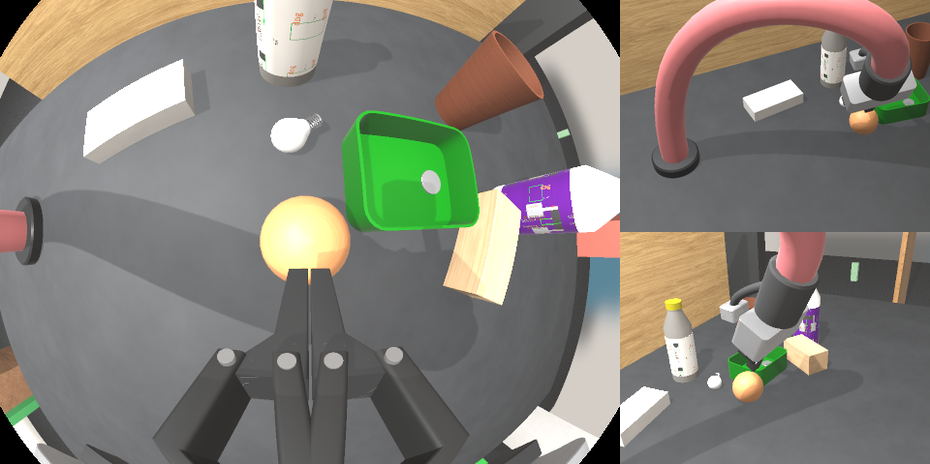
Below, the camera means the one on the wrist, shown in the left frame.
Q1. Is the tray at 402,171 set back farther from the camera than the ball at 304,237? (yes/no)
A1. Yes

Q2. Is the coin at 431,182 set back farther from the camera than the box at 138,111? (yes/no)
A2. Yes

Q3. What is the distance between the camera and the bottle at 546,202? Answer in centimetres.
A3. 11.9 centimetres

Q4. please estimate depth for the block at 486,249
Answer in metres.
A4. 0.144 metres

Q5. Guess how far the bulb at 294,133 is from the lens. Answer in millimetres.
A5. 144 millimetres

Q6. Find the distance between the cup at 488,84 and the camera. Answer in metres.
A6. 0.112 metres

